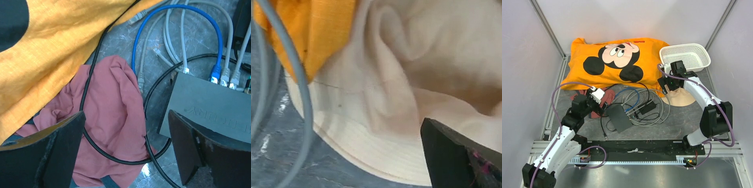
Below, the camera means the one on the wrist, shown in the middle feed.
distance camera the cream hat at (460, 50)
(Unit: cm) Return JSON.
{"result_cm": 24.9}
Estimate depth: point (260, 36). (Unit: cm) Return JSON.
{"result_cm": 22.1}
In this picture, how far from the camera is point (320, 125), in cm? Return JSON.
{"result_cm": 26.2}
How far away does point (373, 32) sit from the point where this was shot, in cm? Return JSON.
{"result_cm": 20.6}
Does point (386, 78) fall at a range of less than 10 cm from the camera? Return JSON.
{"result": false}
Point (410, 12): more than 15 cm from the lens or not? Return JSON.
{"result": true}
